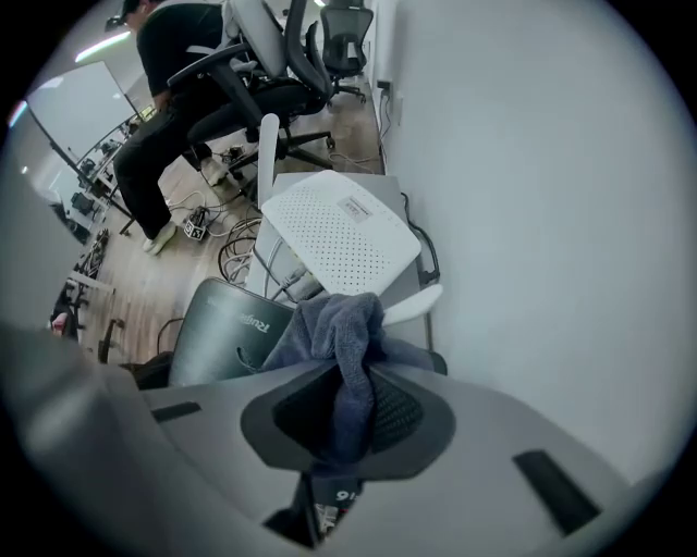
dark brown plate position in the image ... not in the image
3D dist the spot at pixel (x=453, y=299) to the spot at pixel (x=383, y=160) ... 81.8 cm
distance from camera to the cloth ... 9.7 cm
